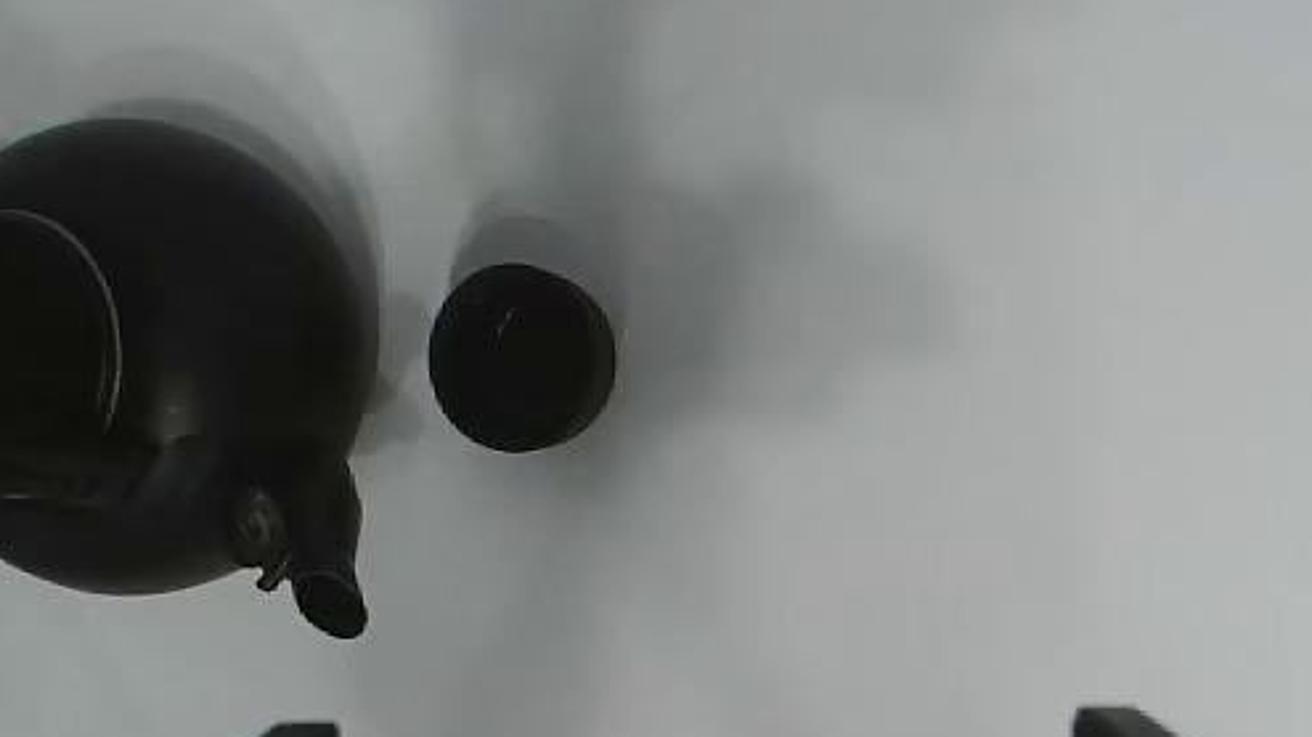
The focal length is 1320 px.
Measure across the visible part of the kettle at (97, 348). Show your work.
Actual size ≈ 13.3 cm
Edge pixels: (87, 589), (108, 120)
Apparent size = √((108 − 87)² + (589 − 120)²) = 469 px
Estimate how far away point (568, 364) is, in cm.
38.0
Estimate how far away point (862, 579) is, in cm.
36.4
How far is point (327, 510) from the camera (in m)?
0.34
